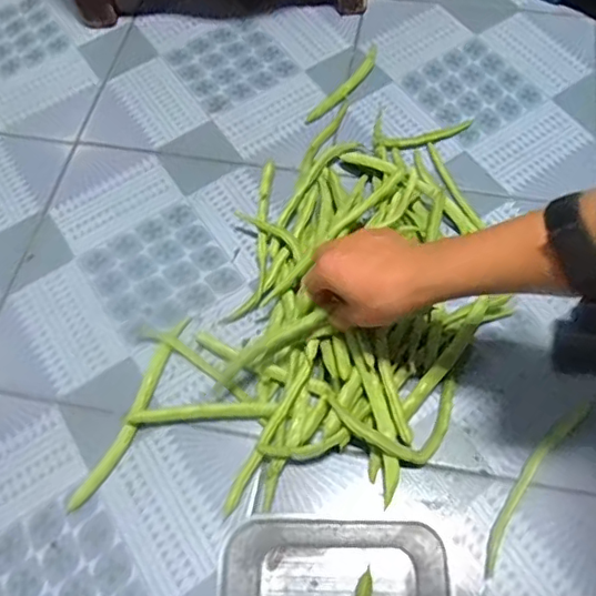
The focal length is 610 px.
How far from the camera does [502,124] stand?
708 millimetres

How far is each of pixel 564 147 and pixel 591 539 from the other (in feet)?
1.40

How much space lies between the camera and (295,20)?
80.6cm

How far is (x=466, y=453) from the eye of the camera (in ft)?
1.79

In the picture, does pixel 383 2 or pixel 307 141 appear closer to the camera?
pixel 307 141

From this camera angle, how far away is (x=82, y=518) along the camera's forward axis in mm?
550

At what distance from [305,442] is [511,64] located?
532 millimetres

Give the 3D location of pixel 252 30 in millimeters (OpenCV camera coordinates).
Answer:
(-60, -352, 797)

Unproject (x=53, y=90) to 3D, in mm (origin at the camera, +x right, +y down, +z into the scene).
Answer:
(-305, -260, 774)

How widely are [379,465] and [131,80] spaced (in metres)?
0.56

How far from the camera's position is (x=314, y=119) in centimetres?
72.4

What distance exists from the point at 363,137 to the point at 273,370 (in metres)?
0.30

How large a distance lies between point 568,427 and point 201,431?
336 mm

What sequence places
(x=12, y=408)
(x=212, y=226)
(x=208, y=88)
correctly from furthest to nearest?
(x=208, y=88) > (x=212, y=226) > (x=12, y=408)

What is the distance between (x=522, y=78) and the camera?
734mm

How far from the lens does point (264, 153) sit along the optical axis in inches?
27.92

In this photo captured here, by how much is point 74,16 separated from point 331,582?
76.1 cm

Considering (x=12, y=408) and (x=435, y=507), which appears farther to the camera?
(x=12, y=408)

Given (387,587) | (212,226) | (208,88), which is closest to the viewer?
(387,587)

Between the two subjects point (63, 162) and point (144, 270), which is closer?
point (144, 270)

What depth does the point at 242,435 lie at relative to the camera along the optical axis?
0.57 metres

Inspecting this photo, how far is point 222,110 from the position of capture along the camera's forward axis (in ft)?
2.42

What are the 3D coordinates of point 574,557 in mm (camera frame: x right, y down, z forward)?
(231, 217, 508)
